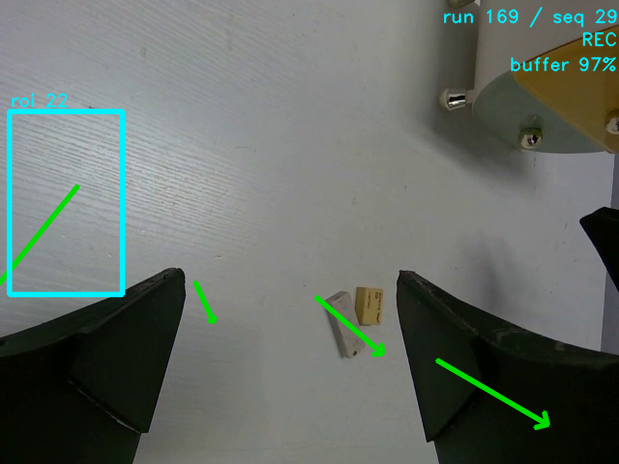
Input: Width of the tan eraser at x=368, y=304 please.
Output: 2.4 cm.
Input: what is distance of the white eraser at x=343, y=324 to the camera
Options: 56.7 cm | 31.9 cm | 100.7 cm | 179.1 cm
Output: 31.9 cm
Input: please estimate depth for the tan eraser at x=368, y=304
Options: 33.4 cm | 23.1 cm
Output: 33.4 cm
